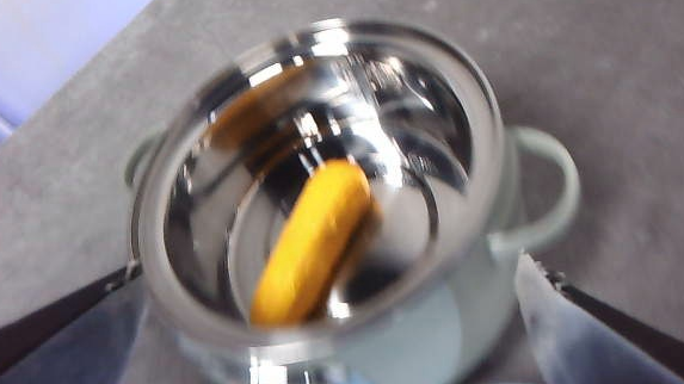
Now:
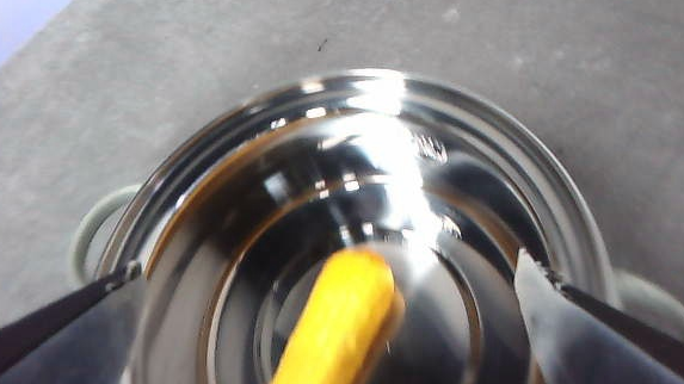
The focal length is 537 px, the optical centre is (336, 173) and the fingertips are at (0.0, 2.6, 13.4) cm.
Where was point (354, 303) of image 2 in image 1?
[333, 193]
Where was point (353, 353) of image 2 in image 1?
[335, 231]
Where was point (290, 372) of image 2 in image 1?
[287, 244]
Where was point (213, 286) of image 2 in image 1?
[237, 199]
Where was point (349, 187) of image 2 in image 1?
[335, 131]
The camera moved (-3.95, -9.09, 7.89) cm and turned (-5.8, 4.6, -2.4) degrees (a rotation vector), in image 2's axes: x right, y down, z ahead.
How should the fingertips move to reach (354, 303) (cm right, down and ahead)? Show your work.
In image 1: (333, 193)
Lens distortion: small
Without the rotation = (333, 193) rotated by (5.8, -4.6, 2.4) degrees = (290, 137)
Parallax in y = 137 - 303 = -166 px
Pixels from centre = 137 - 173 = -36 px
Depth = (focal length * move down - pixels from centre * move ahead) / parallax = (537 * (-9.09) - (-36) * 7.89) / (-166) = (-4881.33 - (-284.04)) / (-166) = -4597.29 / (-166) = 27.7 cm
Right of the camera = (x - centre x) * depth / focal length = (354 - 336) * 27.7 / 537 = 0.9 cm
Down from the camera = (y - centre y) * depth / focal length = (303 - 173) * 27.7 / 537 = 6.7 cm
From the fingertips = (right, down, depth) - fingertips = (0.9, 6.7, 27.7) - (0.0, 2.6, 13.4) = (0.9, 4.1, 14.3) cm
Between the fingers? no
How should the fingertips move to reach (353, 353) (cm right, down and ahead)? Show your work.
In image 1: (335, 231)
Lens distortion: small
Without the rotation = (335, 231) rotated by (5.8, -4.6, 2.4) degrees = (291, 176)
Parallax in y = 176 - 353 = -177 px
Pixels from centre = 176 - 173 = 3 px
Depth = (focal length * move down - pixels from centre * move ahead) / parallax = (537 * (-9.09) - 3 * 7.89) / (-177) = (-4881.33 - 23.67) / (-177) = -4905 / (-177) = 27.7 cm
Right of the camera = (x - centre x) * depth / focal length = (353 - 336) * 27.7 / 537 = 0.9 cm
Down from the camera = (y - centre y) * depth / focal length = (353 - 173) * 27.7 / 537 = 9.3 cm
From the fingertips = (right, down, depth) - fingertips = (0.9, 9.3, 27.7) - (0.0, 2.6, 13.4) = (0.9, 6.7, 14.3) cm
Between the fingers? no
